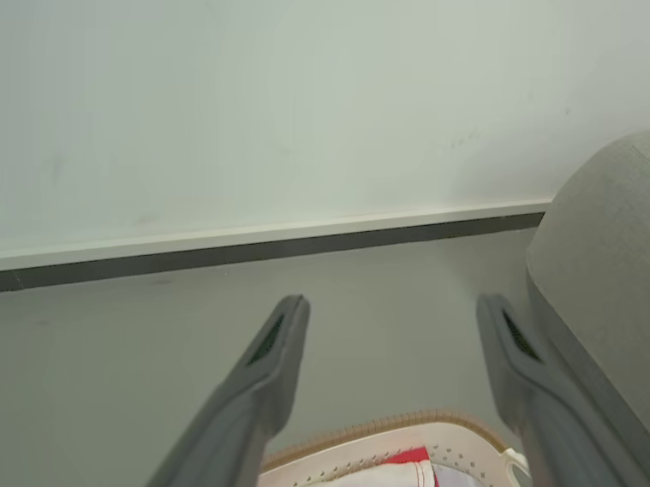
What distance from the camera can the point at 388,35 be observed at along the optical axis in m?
0.554

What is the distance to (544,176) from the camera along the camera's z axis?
0.779m

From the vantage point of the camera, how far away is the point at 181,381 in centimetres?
56.5

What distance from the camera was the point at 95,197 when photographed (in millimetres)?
612

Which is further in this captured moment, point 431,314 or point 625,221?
point 431,314

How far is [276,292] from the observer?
691 mm

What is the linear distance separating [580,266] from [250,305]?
0.477 m

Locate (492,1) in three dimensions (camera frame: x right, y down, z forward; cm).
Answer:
(22.4, -32.6, 54.9)

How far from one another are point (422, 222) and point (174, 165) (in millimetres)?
423

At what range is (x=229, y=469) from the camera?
2.54 inches

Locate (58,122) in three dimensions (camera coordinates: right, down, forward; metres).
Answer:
(-0.312, -0.142, 0.543)

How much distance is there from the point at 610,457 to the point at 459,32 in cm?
62.3

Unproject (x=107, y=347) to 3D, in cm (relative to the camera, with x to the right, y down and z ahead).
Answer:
(-29.3, 14.3, 59.9)

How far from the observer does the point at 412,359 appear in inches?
23.74

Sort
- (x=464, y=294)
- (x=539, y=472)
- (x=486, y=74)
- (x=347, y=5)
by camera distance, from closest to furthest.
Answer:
(x=539, y=472)
(x=347, y=5)
(x=486, y=74)
(x=464, y=294)

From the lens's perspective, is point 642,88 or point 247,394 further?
point 642,88

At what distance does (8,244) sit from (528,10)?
2.599ft

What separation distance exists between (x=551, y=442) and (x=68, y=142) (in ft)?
2.051

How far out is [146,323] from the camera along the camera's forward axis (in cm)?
63.3

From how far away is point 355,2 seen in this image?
1.714ft

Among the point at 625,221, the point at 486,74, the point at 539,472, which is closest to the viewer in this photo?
the point at 539,472

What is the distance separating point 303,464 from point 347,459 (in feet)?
0.143

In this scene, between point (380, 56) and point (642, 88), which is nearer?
point (380, 56)
